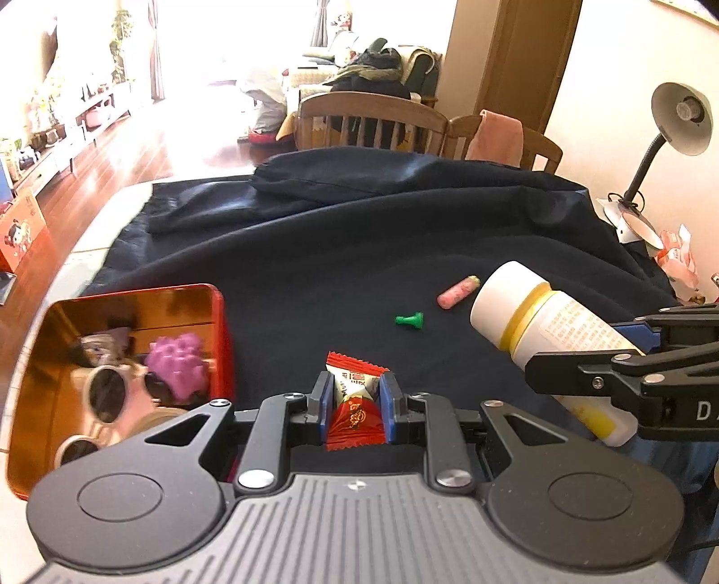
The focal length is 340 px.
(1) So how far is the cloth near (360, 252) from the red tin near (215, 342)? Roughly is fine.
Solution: around 21 centimeters
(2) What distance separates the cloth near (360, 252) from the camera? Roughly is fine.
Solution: around 38 centimeters
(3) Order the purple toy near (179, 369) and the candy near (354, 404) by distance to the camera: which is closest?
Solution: the candy
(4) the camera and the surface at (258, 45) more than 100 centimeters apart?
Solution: yes
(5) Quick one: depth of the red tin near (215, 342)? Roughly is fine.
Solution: around 22 centimeters
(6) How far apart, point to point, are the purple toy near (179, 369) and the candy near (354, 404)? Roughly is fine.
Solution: around 15 centimeters
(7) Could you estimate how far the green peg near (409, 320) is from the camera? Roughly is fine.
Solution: around 32 centimeters
